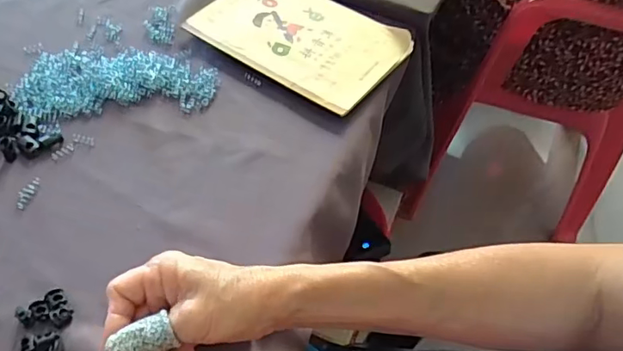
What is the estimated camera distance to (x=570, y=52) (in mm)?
776

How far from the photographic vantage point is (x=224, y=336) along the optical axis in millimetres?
333

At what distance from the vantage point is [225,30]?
0.578 meters

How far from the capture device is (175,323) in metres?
0.320

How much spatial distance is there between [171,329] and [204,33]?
1.167 ft

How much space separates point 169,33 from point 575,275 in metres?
0.446

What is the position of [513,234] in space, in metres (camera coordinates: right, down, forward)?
(0.608, 0.178, 1.708)

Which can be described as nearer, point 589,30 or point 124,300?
point 124,300

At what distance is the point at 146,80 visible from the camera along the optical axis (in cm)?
52.2

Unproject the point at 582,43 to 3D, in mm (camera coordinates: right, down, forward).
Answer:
(365, -180, 764)

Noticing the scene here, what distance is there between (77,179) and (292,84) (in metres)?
0.223

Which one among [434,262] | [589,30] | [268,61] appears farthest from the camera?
[589,30]

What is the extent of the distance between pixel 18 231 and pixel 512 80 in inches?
28.35

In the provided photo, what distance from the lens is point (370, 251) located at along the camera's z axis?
0.835 meters

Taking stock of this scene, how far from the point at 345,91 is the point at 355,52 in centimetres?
6.4

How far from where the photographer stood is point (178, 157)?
477mm

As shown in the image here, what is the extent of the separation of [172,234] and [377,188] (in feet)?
1.842

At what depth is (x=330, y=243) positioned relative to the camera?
0.468 metres

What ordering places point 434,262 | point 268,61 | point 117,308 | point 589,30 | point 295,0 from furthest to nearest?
point 589,30 > point 295,0 > point 268,61 > point 434,262 > point 117,308

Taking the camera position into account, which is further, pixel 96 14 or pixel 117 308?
pixel 96 14

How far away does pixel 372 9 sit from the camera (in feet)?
2.064

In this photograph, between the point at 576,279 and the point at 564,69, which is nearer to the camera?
the point at 576,279

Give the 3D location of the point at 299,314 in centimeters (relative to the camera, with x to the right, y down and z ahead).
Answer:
(-0.8, 8.8, 34.7)
